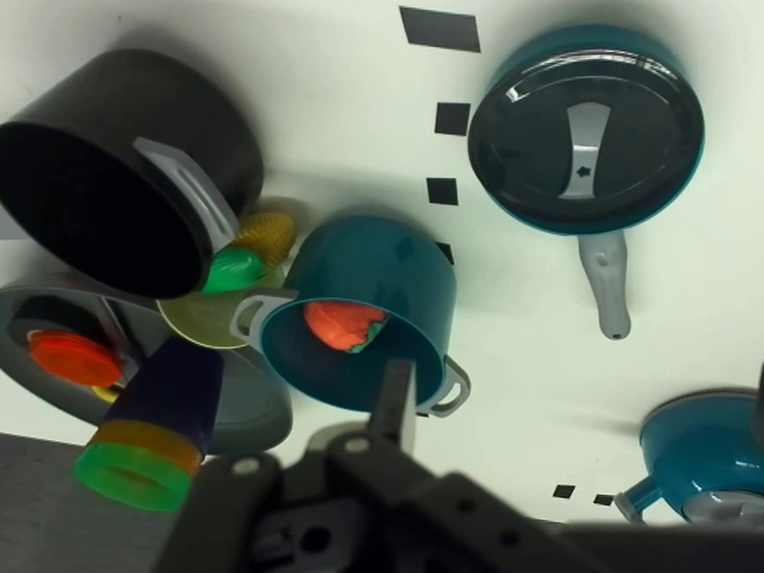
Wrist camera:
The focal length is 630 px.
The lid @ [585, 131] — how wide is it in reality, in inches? Just about 4.4in.
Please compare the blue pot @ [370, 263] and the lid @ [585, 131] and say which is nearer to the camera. The lid.
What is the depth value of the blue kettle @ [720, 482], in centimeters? Its depth is about 45.3cm.
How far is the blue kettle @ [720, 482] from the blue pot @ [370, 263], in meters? Roughly 0.296m in a straight line.
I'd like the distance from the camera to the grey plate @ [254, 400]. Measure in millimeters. Around 560mm.
